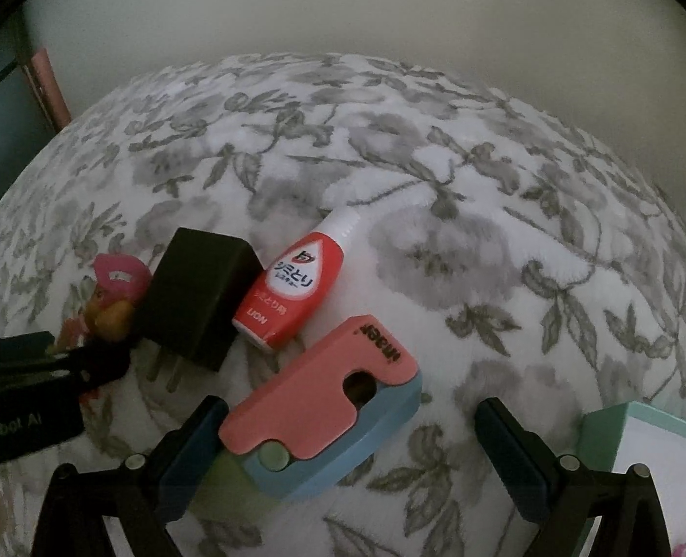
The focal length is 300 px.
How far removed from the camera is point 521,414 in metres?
0.100

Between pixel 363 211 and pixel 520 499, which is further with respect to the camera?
pixel 363 211

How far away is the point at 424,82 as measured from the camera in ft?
0.860

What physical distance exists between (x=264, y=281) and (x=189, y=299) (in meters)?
0.030

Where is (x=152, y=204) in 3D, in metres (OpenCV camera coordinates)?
(-0.131, -0.054, 0.174)

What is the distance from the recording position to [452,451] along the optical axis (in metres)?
0.095

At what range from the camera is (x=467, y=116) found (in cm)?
22.0

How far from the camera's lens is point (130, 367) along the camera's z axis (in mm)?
115

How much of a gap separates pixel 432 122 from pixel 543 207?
11.0 cm

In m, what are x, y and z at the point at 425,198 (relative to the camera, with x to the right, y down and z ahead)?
(0.041, -0.042, 0.146)

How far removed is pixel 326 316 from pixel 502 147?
0.624 feet

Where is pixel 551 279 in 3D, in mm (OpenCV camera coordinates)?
(109, -2, 130)

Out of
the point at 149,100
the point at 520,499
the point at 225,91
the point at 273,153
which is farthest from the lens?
the point at 149,100

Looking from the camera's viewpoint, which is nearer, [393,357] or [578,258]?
[393,357]

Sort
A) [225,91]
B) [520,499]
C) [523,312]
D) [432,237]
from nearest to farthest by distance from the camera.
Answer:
1. [520,499]
2. [523,312]
3. [432,237]
4. [225,91]

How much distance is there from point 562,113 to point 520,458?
0.401 metres

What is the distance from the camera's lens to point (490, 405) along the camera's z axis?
3.67 inches

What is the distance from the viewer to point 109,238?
162 mm

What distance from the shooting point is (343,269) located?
0.455 ft

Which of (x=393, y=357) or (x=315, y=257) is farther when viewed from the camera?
(x=315, y=257)

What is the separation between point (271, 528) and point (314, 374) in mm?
65

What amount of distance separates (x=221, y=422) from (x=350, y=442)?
48 mm

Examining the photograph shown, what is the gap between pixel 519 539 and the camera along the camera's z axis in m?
0.070
